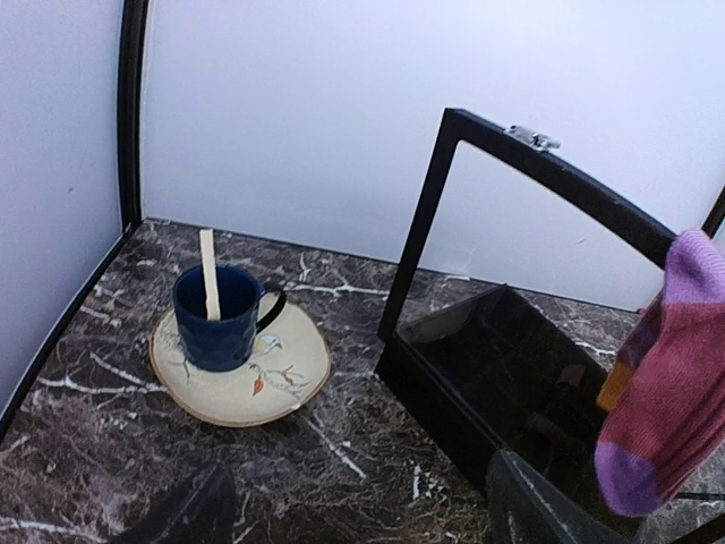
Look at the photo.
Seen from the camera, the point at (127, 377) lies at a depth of 0.361 m.
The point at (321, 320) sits 0.513 m from the camera.
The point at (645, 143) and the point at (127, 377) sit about 0.879 m from each other.
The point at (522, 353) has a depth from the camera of 0.465 m.
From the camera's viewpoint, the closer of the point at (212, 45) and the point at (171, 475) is the point at (171, 475).
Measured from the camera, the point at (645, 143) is 0.552 m away.
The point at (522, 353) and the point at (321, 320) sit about 0.270 m from each other.
